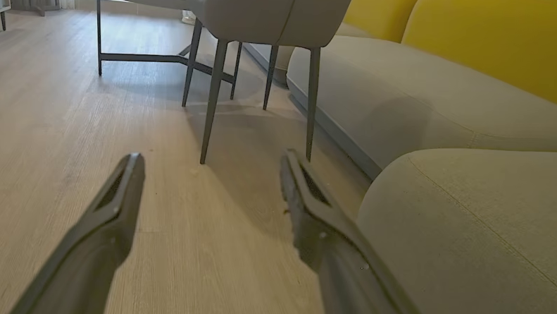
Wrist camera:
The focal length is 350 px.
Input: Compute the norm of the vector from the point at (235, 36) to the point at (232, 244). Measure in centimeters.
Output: Roughly 57.4 centimeters.
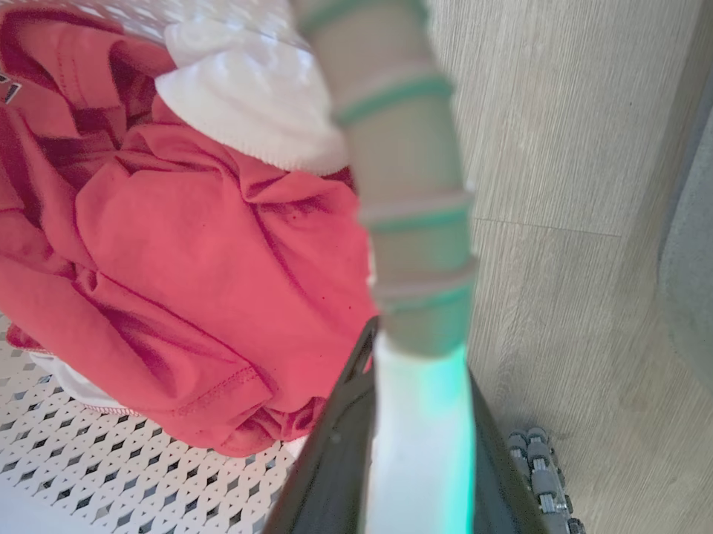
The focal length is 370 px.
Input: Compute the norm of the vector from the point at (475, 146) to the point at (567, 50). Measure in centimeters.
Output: Roughly 11.5 centimeters.
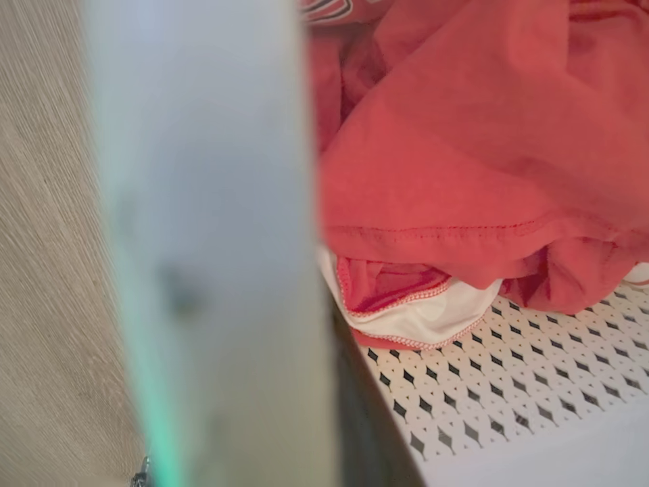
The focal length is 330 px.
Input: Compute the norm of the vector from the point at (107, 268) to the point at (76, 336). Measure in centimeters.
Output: Roughly 9.7 centimeters.
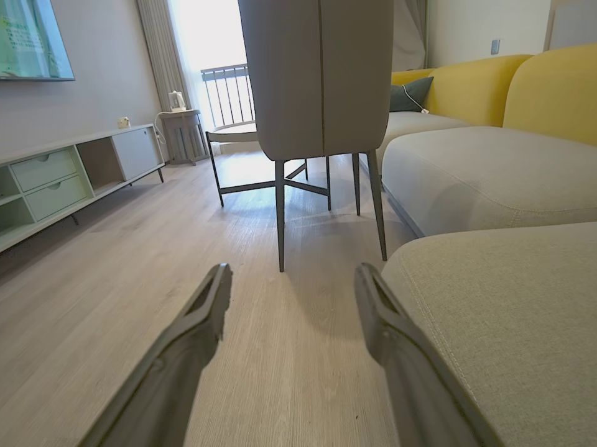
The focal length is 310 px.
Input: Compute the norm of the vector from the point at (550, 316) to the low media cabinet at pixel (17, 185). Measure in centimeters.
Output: Roughly 192.7 centimeters.
